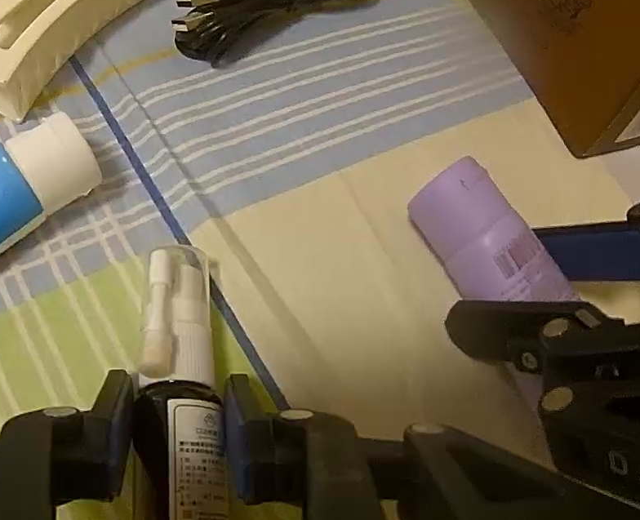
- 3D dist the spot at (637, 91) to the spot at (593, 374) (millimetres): 128
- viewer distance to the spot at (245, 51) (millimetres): 232
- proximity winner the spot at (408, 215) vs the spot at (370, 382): spot at (370, 382)
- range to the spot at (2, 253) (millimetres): 174
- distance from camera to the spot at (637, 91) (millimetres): 203
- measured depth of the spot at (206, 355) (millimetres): 150
